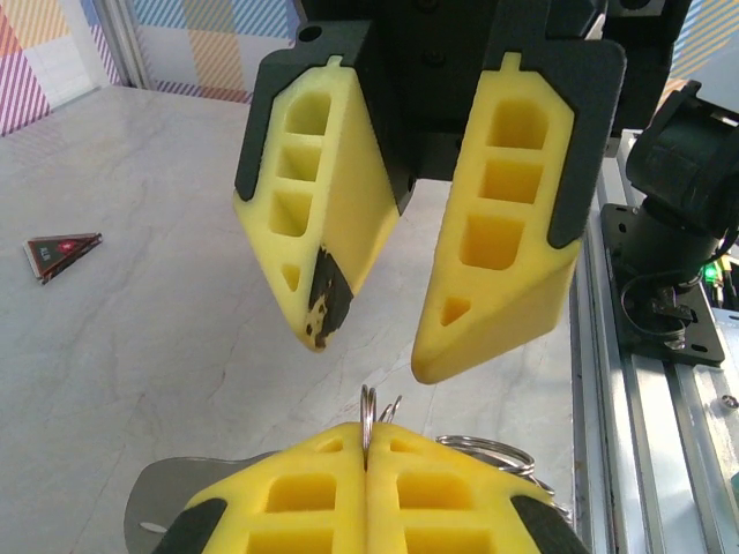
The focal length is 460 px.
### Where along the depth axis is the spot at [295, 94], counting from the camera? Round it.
Roughly 0.11 meters

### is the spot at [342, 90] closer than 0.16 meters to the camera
Yes

